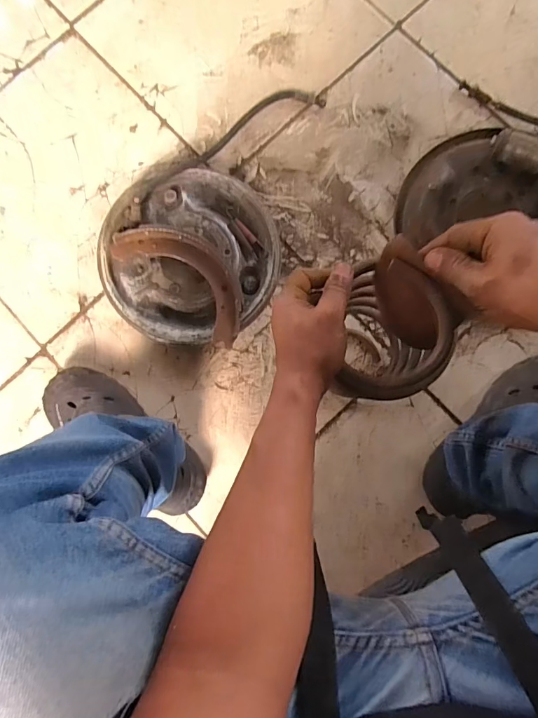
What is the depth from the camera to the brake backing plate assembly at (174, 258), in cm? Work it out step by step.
Opposite edges: (97, 256), (281, 256)
Physical span across the view ≈ 28.6 cm
Apparent span = 281 − 97 = 184 px
Focal length ≈ 430 px
Depth = focal length × physical span / apparent span = 430 × 28.6 / 184 = 66.8 cm
